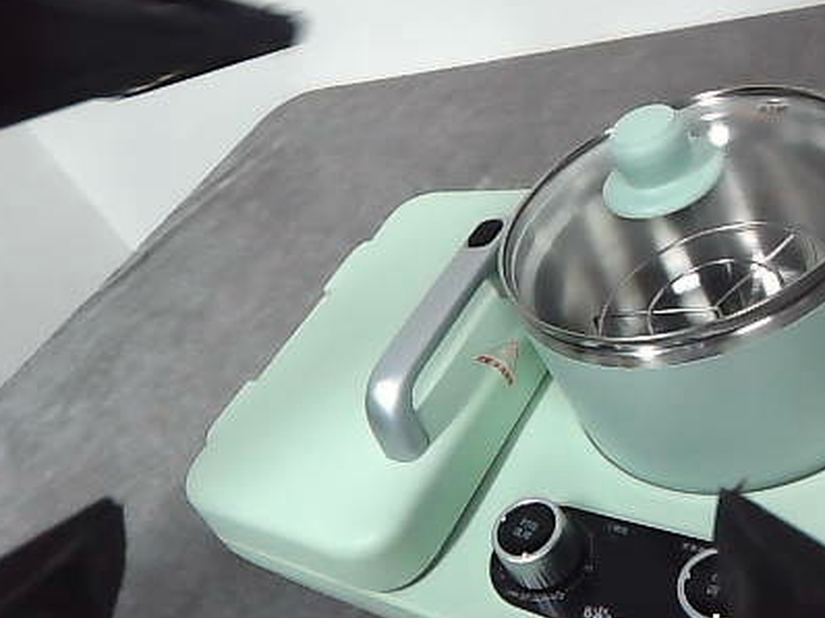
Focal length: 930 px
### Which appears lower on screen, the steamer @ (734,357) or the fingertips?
the fingertips

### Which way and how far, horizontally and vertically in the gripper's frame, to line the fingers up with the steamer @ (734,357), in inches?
right 4.4 inches; down 2.6 inches

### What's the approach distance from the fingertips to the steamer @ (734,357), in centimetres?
approx. 19.7 centimetres

